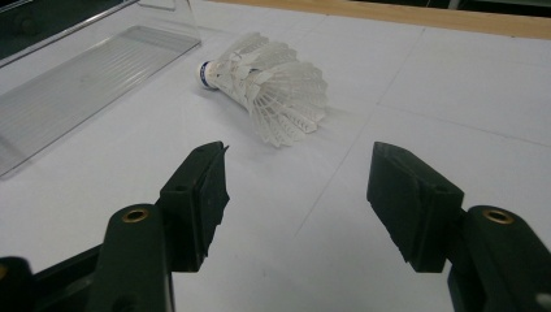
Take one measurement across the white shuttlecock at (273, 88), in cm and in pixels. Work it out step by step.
Actual span ≈ 9.5 cm
Opposite edges: (229, 48), (316, 127)
Apparent span = √((316 - 229)² + (127 - 48)²) = 118 px
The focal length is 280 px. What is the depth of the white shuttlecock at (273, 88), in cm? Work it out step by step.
Distance = focal length · actual span / apparent span = 280 · 9.5 / 118 = 22.5 cm
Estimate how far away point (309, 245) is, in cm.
16.2
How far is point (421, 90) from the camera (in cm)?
24.1
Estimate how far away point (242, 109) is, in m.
0.26
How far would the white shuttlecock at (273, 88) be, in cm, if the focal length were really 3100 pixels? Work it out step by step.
Distance = focal length · actual span / apparent span = 3100 · 9.5 / 118 = 249.6 cm
